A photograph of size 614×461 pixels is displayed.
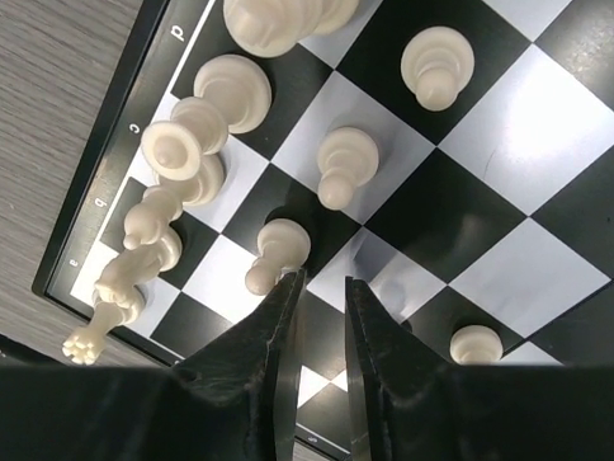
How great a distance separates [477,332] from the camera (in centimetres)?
14.9

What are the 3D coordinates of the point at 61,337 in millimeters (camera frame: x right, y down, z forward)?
(-111, 48, 230)

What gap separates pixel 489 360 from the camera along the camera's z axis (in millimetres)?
148

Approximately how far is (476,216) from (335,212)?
38mm

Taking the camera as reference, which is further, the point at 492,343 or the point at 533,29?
the point at 492,343

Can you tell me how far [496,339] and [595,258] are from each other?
0.038 m

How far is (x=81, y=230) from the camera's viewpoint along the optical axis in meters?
0.166

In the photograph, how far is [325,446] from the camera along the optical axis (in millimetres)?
206

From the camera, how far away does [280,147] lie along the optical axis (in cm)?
13.3

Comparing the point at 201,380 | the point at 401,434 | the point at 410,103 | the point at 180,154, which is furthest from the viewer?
the point at 410,103

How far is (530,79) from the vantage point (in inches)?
4.28

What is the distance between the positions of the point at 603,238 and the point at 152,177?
12.6cm

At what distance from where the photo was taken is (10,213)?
0.633 feet

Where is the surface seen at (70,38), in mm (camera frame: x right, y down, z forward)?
(-69, -56, 147)

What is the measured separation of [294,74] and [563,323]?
10.6cm

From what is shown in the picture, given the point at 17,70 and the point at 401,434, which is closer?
the point at 401,434

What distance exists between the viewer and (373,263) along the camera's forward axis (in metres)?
0.147

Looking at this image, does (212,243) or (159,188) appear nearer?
(159,188)

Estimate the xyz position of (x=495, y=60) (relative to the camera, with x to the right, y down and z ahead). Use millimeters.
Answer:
(42, -38, 108)

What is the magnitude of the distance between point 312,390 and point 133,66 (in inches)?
4.97

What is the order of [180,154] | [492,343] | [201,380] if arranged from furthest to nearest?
[492,343], [180,154], [201,380]

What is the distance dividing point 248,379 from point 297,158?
0.238 feet

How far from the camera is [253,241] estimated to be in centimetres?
15.3
